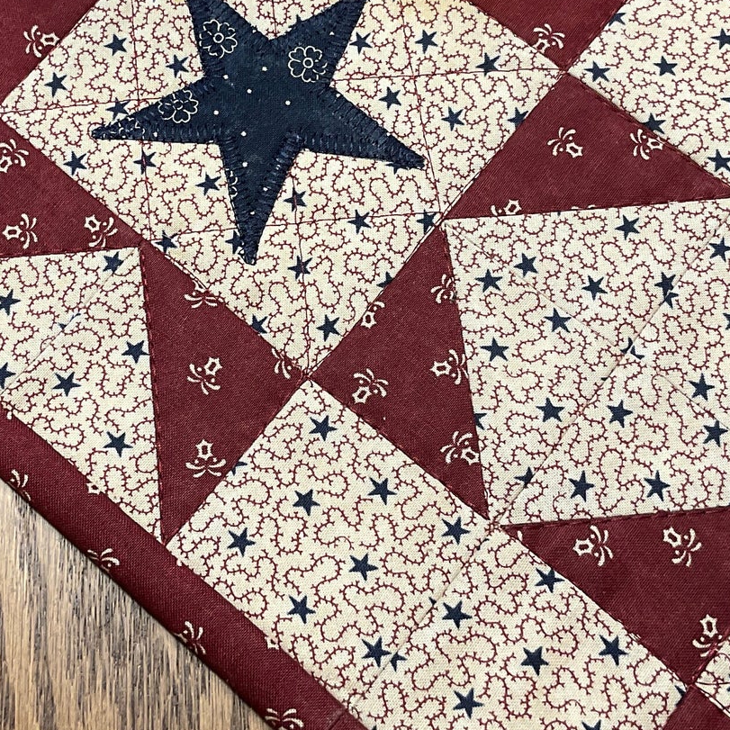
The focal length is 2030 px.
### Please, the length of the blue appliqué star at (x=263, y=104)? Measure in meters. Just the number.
0.087

